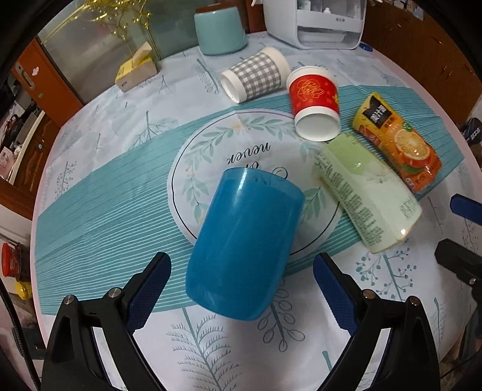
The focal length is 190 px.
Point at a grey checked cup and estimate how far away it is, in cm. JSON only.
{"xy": [255, 76], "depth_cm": 20.0}
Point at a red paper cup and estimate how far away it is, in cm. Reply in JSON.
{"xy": [313, 105], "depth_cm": 16.2}
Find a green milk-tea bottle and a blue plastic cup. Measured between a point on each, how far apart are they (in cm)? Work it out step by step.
Green milk-tea bottle: pixel (364, 198), depth: about 12.3 cm
Blue plastic cup: pixel (243, 243), depth: about 11.6 cm
Offset across the image: about 10.1 cm
Depth offset = 12.3 - 11.6 = 0.7 cm
Total distance = sqrt(offset across the image^2 + depth offset^2) = sqrt(10.1^2 + 0.7^2) = 10.1 cm
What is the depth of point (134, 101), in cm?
30.0
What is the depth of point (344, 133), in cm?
14.0
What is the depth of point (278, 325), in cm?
13.9
